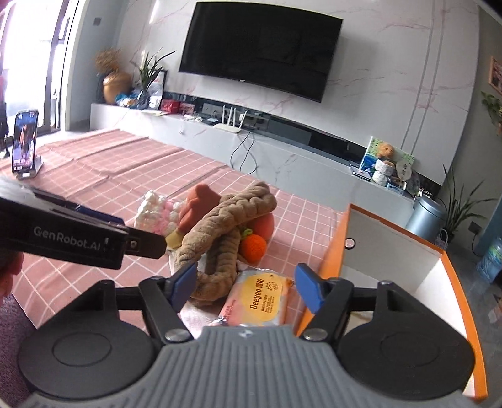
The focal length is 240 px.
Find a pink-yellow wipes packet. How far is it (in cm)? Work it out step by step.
Pixel: (260, 298)
Opposite edges: (229, 293), (286, 305)
Span in the image = √((286 - 229)² + (305 - 293)²) = 58 px
Physical span ≈ 6.8 cm
Depth = focal length × physical span / span in the image = 240 × 6.8 / 58 = 28.1 cm
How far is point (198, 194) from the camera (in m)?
0.389
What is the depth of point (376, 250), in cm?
37.0
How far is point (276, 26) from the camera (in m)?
1.317
